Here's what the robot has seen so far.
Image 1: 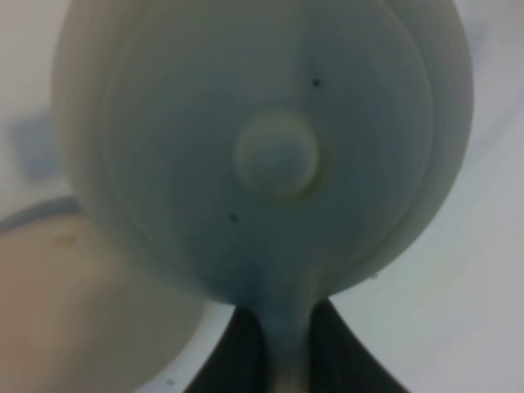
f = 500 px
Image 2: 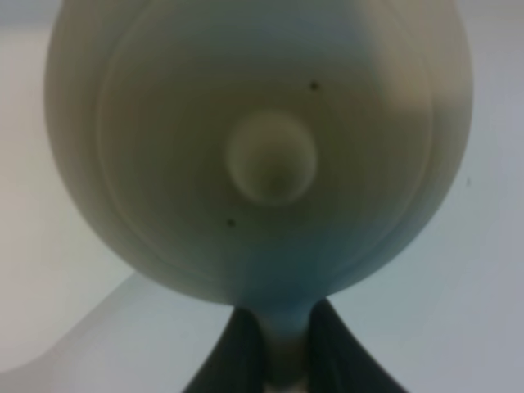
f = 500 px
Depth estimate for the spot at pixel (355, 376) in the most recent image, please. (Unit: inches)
3.3 in.
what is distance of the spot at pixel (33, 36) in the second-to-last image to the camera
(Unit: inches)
The depth is 6.1 in.
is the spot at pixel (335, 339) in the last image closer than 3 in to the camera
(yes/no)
No.
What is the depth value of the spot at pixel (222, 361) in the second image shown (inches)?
Around 3.5 in.
